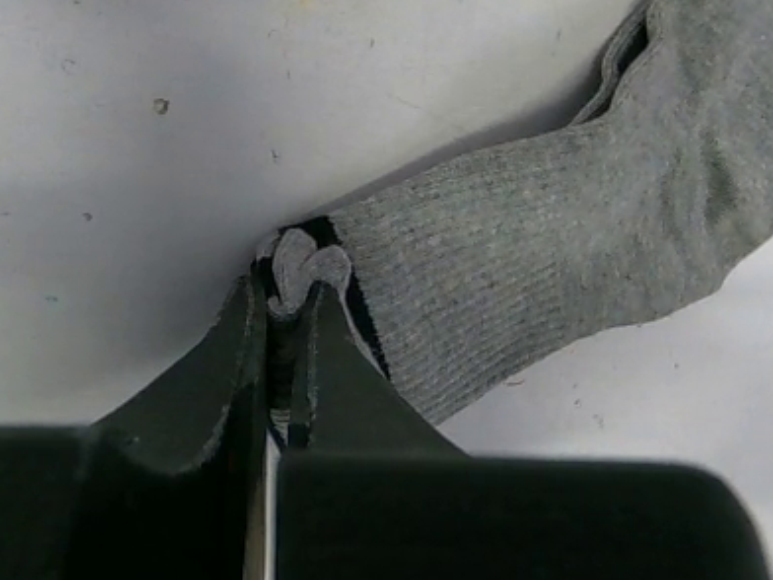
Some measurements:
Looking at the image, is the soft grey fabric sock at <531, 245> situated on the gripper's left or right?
right

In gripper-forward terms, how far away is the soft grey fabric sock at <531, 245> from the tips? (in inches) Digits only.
1.2

